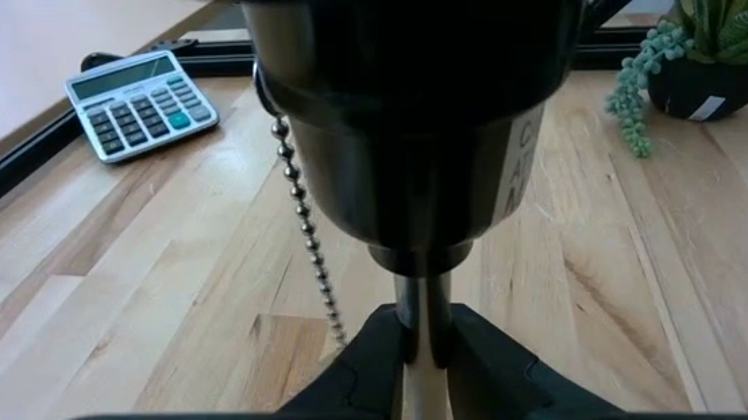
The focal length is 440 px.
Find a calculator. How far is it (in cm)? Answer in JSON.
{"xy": [143, 107], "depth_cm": 45.4}
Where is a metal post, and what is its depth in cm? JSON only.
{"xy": [423, 291], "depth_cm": 8.3}
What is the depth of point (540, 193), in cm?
33.0
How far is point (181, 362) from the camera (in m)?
0.25
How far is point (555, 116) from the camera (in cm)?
40.9
